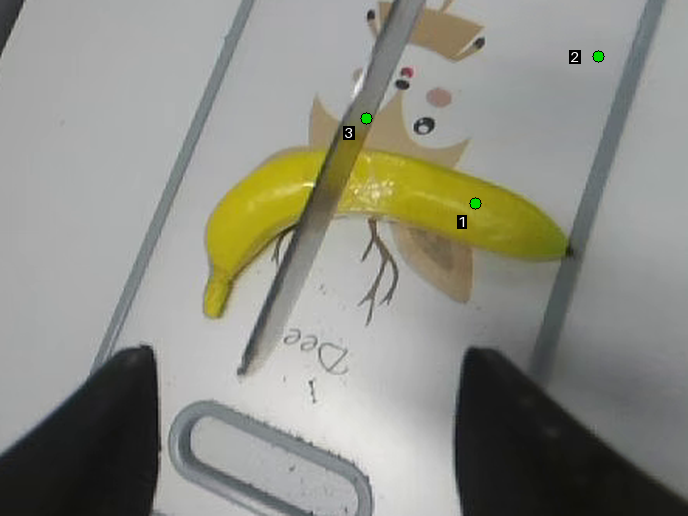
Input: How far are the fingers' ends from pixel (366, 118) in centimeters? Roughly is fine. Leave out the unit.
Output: 29
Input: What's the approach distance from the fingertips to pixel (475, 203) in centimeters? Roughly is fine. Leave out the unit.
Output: 23
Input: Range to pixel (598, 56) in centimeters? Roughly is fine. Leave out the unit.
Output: 38
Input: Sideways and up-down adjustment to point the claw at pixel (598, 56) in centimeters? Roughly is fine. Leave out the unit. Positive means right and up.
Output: (+15, +1)
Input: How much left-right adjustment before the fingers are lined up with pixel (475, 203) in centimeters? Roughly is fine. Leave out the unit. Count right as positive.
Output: +8
